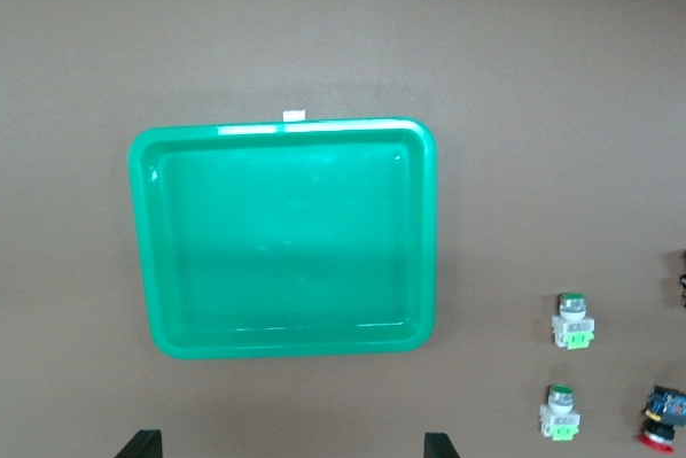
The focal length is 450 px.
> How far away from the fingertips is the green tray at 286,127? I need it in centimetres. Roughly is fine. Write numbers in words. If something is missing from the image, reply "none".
thirty-seven centimetres
